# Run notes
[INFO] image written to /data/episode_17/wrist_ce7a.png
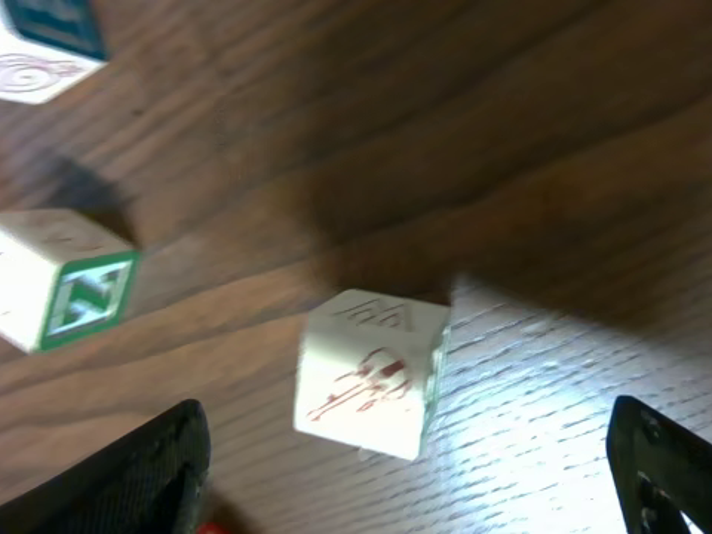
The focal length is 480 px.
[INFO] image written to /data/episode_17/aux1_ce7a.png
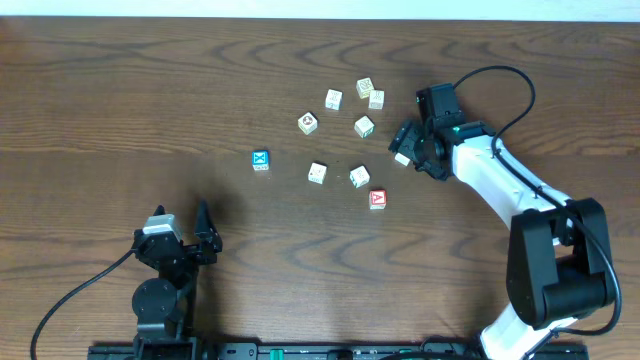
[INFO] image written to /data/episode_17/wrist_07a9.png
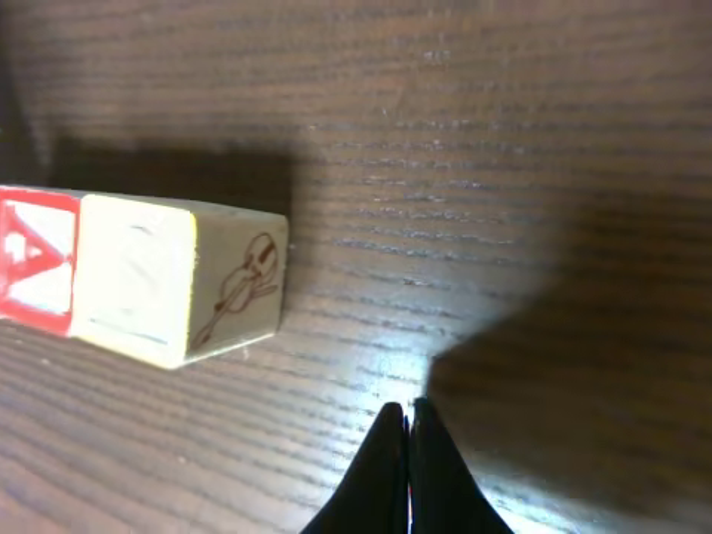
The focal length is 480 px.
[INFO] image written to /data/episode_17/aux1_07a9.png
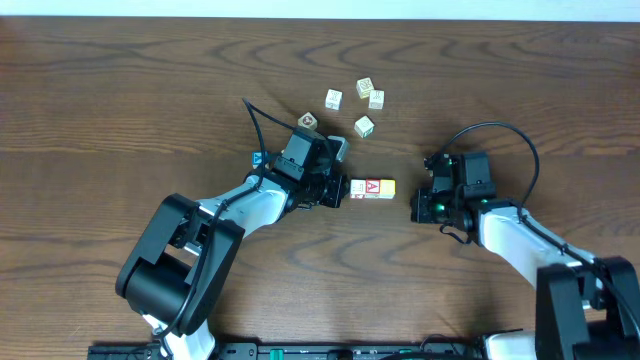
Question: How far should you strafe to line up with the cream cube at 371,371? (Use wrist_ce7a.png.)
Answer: left: 0.006 m

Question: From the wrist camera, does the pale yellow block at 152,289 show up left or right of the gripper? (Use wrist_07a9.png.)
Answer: left

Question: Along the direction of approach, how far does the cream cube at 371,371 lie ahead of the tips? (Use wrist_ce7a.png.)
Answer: around 0.018 m

